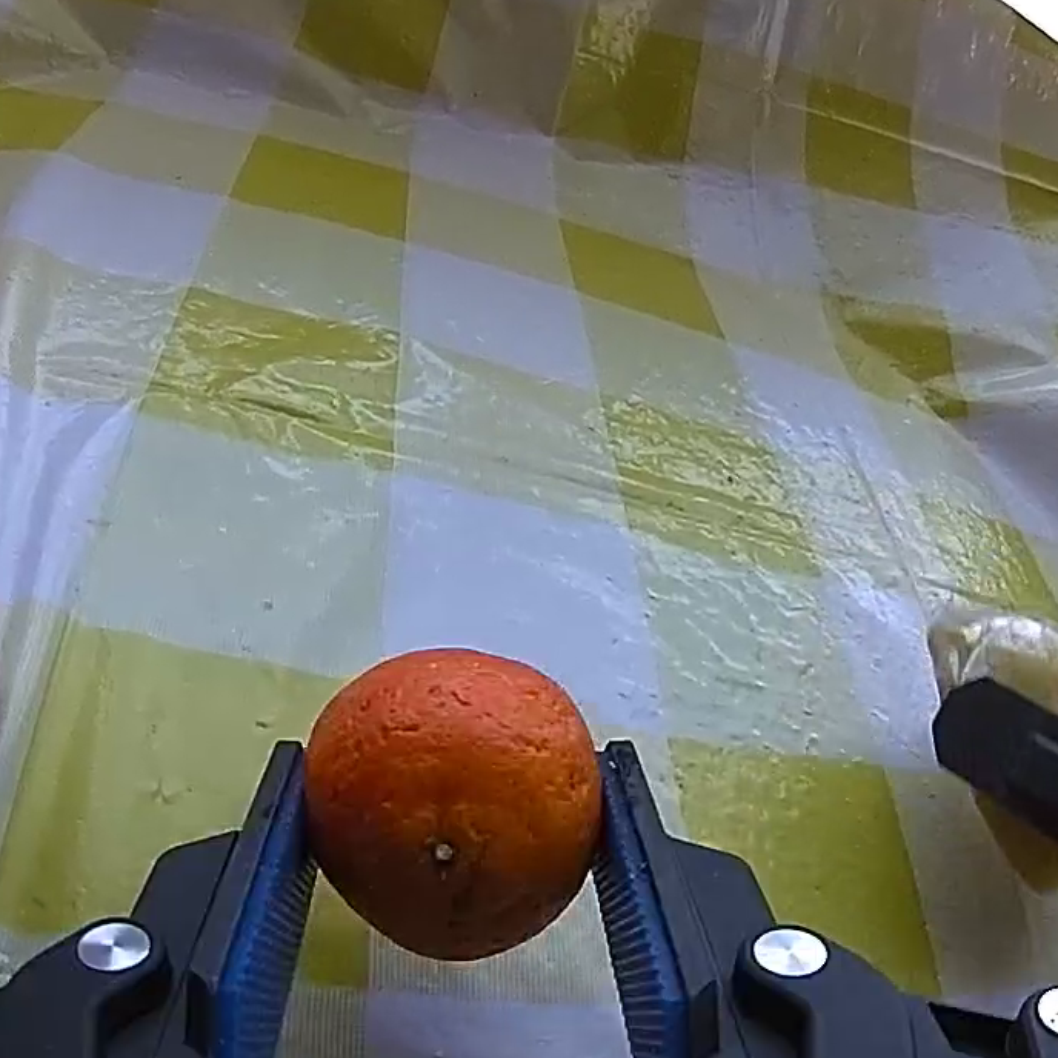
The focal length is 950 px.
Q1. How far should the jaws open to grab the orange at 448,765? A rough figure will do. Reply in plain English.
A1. The real width of the orange at 448,765 is roughly 3 cm.

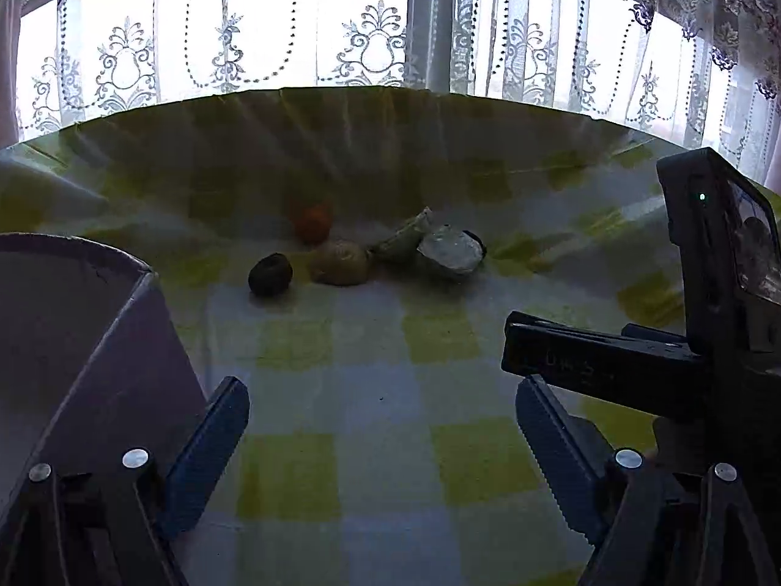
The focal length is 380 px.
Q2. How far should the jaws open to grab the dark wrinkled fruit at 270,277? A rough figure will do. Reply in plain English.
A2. The real width of the dark wrinkled fruit at 270,277 is roughly 4 cm.

